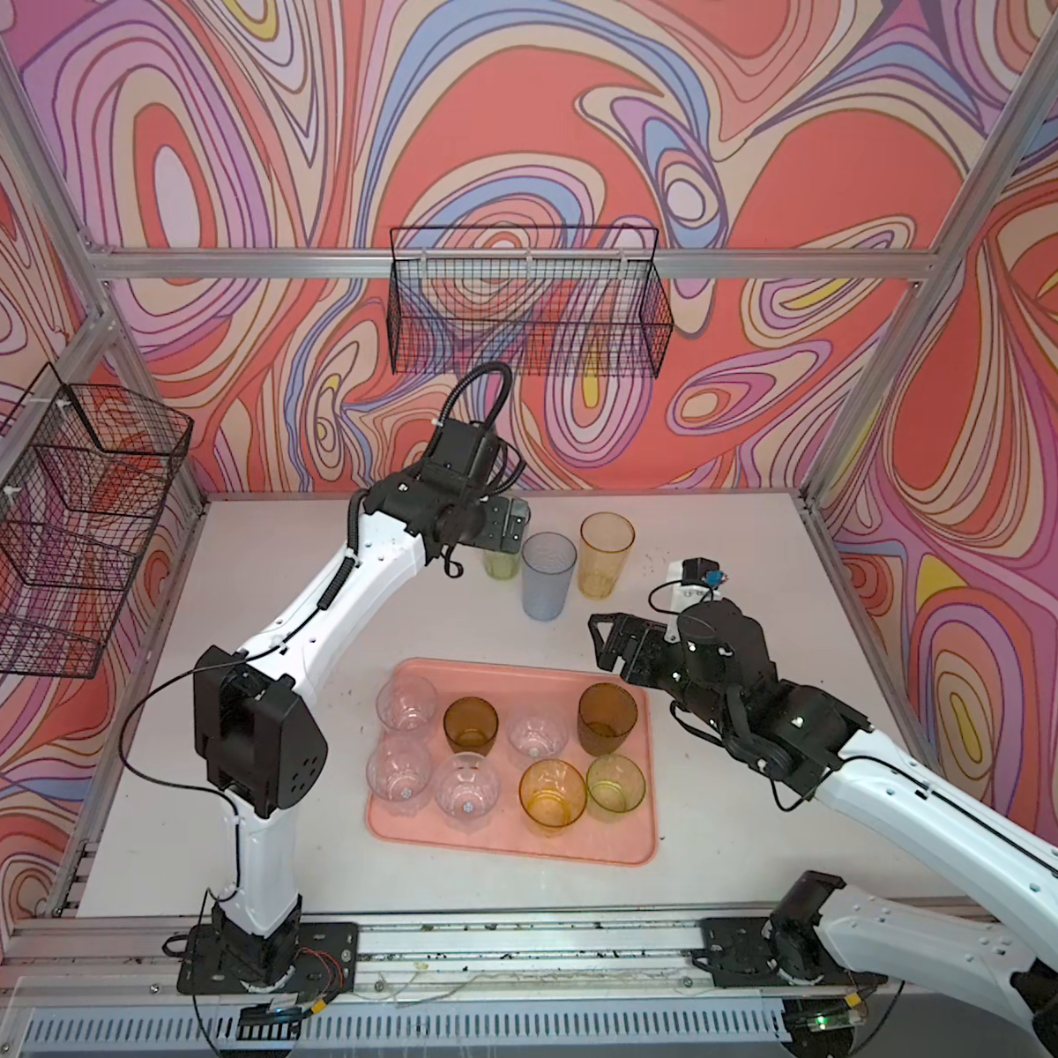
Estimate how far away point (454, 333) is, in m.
1.025
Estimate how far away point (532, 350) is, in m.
1.056
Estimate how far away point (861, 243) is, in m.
0.916
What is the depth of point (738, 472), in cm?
125.0
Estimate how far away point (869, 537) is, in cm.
110.3
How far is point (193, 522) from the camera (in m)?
1.254
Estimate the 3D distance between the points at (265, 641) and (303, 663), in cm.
3.7
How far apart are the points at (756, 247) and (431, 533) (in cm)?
69.5
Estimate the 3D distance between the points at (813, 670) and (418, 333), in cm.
81.2
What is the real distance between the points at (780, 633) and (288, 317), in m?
0.920
